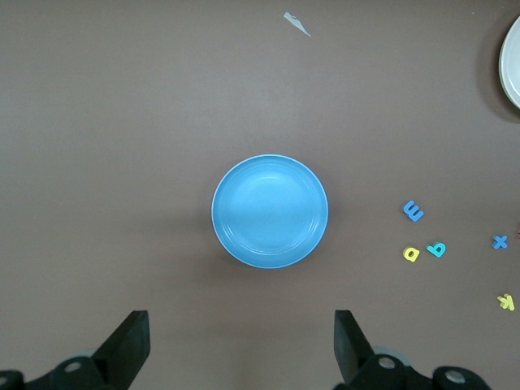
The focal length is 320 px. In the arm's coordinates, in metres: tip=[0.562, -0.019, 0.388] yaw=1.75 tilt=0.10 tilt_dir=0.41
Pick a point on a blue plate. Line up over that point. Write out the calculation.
Blue plate: at (270, 207)
Going straight down, the gripper lands at: (251, 194)
Error right in the image ≈ 0.031 m
Error up in the image ≈ -0.024 m
Image right, in the arm's axes = (cos(yaw), sin(yaw)) = (cos(1.75), sin(1.75)) = (-0.178, 0.984)
Image up, in the arm's axes = (-sin(yaw), cos(yaw)) = (-0.984, -0.178)
Move = error right · image right + error up · image up = 0.031 · (-0.178, 0.984) + (-0.024) · (-0.984, -0.178) = (0.018, 0.035) m
Target = tip + move = (0.562, -0.019) + (0.018, 0.035) = (0.580, 0.016) m
Length of the move = √(0.018² + 0.035²) = 0.039 m
Lined up to begin with (within 0.02 m)? 0.039 ≥ 0.02, so no
